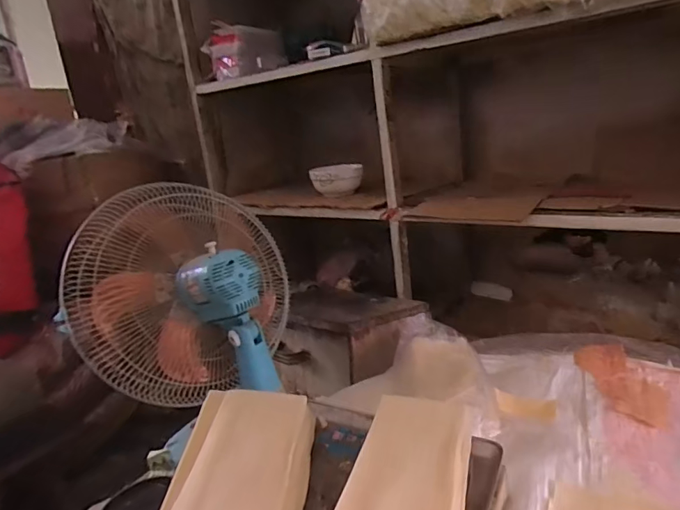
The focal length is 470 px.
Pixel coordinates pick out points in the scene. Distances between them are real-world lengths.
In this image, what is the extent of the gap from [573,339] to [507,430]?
1.057ft

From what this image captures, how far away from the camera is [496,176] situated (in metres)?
1.354

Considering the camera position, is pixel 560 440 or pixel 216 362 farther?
pixel 216 362

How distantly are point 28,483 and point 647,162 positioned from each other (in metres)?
1.816

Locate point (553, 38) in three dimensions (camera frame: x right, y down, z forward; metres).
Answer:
(0.552, -0.559, 1.170)

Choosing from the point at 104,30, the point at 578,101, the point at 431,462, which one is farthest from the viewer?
the point at 104,30

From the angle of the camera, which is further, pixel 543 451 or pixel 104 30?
pixel 104 30

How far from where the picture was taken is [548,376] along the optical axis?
824mm

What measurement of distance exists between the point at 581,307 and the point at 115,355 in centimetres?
109.4

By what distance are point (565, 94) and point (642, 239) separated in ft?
1.409

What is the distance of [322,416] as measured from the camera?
26.67 inches

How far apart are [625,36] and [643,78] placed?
0.362 ft

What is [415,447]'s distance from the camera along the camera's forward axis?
1.686ft

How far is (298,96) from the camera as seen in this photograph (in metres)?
1.616

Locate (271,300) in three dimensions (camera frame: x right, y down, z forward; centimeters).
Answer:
(-14.3, 9.9, 102.8)

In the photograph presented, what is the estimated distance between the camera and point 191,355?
0.882 m

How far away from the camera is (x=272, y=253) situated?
103.7cm

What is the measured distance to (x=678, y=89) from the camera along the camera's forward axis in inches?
40.03

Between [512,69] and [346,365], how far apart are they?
0.912m

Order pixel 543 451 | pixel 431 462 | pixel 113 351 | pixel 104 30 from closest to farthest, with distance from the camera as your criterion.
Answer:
pixel 431 462 < pixel 543 451 < pixel 113 351 < pixel 104 30

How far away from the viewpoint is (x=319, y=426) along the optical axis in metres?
0.655

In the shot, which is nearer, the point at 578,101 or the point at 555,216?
the point at 555,216

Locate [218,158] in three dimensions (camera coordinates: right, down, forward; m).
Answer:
(-0.409, -0.331, 1.663)
